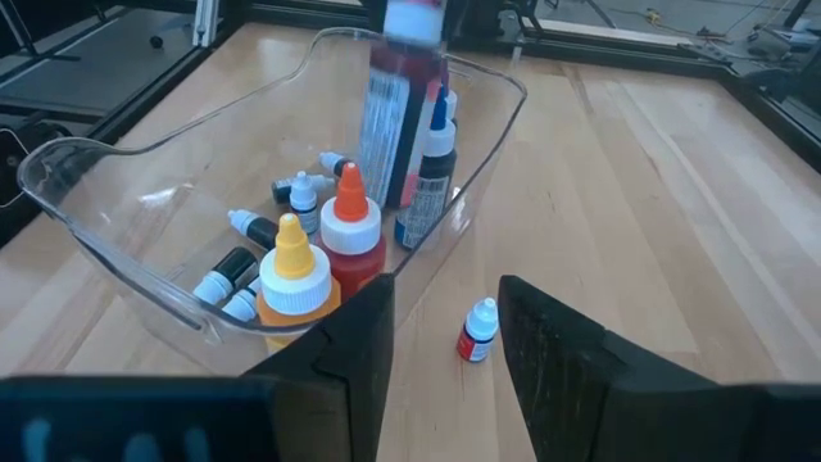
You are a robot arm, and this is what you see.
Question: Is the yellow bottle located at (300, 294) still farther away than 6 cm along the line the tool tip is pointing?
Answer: no

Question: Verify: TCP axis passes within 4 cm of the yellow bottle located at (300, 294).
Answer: no

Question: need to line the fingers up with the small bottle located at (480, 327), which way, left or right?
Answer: Confirmed: right.

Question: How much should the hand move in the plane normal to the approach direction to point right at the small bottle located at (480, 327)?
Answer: You'd move 2.7 cm right and 7.4 cm down.

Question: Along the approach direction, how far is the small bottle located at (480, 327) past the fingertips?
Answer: Something like 9.8 cm.

